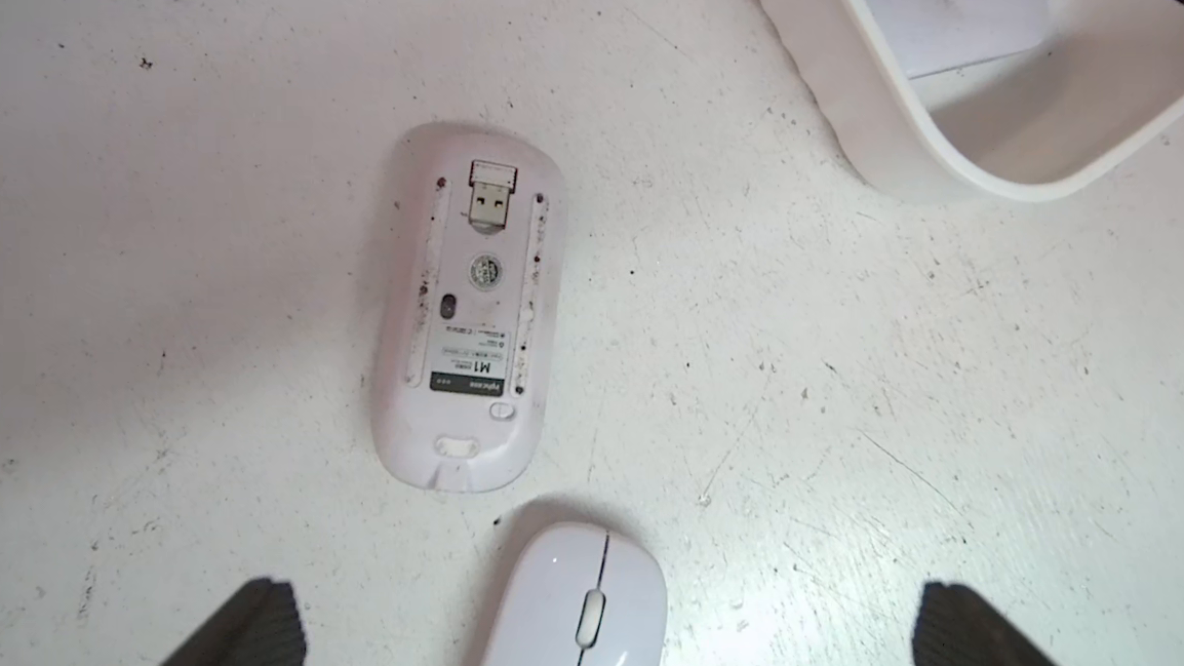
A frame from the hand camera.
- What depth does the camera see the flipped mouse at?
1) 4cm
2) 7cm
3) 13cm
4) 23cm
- 4)
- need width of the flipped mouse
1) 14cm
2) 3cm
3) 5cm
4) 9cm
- 3)
